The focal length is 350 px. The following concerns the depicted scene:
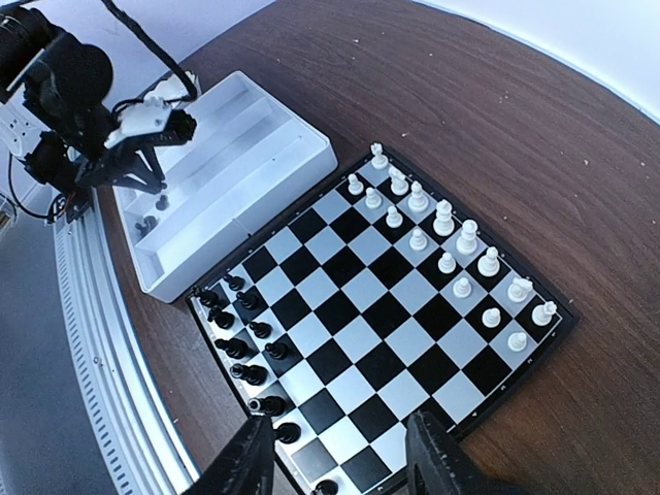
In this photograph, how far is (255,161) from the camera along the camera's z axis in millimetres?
431

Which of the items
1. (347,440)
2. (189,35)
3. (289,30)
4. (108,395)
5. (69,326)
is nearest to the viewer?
(347,440)

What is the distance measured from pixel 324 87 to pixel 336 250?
28.1cm

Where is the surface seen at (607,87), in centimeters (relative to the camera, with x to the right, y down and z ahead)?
(39.5, -22.8, 36.3)

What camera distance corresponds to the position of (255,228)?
1.273 feet

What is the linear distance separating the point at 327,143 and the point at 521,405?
32.4 cm

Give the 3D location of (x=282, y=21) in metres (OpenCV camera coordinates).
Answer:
(-0.114, -0.477, 0.638)

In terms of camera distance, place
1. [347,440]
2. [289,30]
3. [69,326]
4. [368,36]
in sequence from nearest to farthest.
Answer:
[347,440]
[69,326]
[368,36]
[289,30]

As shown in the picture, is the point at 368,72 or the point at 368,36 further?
the point at 368,36

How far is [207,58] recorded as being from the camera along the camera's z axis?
0.646m

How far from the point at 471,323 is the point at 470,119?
256 mm

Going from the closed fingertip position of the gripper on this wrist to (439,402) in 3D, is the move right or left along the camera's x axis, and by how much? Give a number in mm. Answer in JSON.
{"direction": "right", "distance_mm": 82}

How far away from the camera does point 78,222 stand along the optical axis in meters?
0.515

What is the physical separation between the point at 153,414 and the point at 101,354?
12.1 cm

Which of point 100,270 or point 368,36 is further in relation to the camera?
point 368,36

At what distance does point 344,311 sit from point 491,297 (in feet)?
0.427

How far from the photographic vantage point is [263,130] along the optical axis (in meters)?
0.470

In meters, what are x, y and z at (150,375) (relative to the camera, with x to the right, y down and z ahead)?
(-0.214, 0.151, 0.347)

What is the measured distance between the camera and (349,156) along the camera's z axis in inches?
16.16

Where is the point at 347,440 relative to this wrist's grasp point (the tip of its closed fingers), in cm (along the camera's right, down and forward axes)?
(0.8, 10.7, 16.6)

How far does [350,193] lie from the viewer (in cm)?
36.5

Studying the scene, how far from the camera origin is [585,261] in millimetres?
282

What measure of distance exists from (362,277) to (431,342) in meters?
0.087

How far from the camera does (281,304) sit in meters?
0.329

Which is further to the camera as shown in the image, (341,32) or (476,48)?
(341,32)

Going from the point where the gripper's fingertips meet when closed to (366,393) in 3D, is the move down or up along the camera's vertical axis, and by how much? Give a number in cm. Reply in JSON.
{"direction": "down", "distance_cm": 6.8}

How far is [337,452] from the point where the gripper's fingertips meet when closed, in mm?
201
